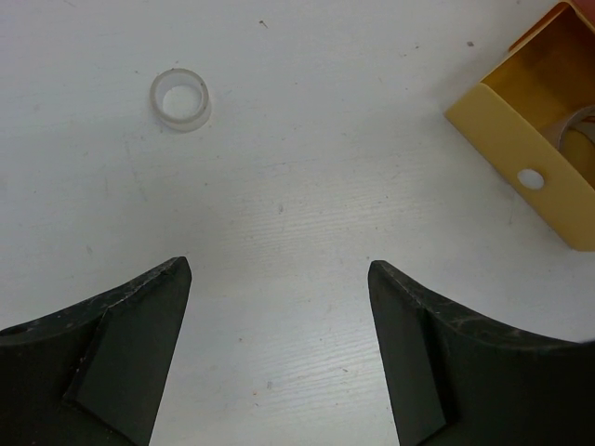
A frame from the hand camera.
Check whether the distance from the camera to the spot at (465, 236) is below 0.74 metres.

yes

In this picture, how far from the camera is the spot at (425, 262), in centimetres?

33.0 centimetres

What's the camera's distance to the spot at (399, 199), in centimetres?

33.5 centimetres

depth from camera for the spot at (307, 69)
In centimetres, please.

34.2 centimetres

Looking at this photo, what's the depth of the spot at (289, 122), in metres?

0.334 metres

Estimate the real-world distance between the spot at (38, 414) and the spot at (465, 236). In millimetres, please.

342 millimetres

